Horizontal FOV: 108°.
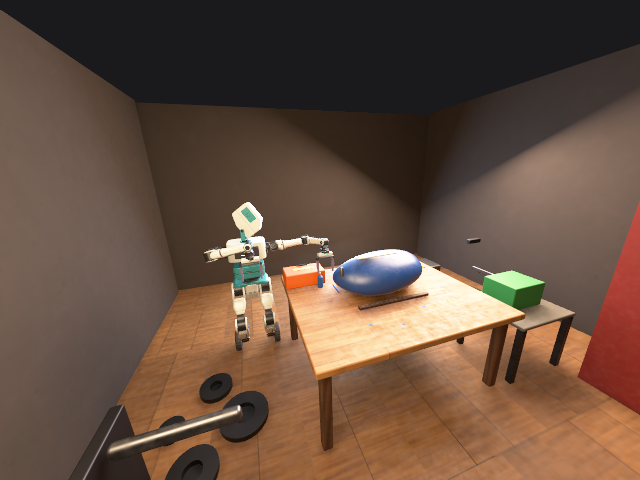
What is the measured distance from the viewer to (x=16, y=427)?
1.13 m

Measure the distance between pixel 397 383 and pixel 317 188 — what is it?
3.00m

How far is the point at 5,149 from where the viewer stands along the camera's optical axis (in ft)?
4.07

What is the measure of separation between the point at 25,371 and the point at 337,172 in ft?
12.61

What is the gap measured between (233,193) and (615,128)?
433.5 cm

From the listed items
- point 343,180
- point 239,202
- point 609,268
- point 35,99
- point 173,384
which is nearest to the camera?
point 35,99

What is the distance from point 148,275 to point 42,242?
1410 mm

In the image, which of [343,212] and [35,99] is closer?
[35,99]

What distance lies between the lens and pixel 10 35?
4.421 ft

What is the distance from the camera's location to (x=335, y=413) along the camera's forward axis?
174.9cm

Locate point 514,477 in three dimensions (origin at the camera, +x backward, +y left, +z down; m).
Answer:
(-1.356, -1.142, 1.395)

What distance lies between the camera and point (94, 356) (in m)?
1.70

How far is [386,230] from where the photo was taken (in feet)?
15.19

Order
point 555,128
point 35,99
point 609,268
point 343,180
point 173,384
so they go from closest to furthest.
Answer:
point 35,99
point 173,384
point 609,268
point 555,128
point 343,180

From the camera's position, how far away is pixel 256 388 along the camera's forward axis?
6.483ft

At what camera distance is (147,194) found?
2.94 metres

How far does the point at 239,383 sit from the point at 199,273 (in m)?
2.26

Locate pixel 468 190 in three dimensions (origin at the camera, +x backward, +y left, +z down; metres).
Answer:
(-3.590, -2.309, -0.770)

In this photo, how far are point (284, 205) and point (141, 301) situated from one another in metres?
2.30

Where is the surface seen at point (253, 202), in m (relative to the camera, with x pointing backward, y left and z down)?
(-3.730, 1.075, -0.606)

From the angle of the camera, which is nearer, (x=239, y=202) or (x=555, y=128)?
(x=555, y=128)

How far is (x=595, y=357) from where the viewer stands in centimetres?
185.5

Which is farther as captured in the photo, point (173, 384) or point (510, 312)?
point (173, 384)
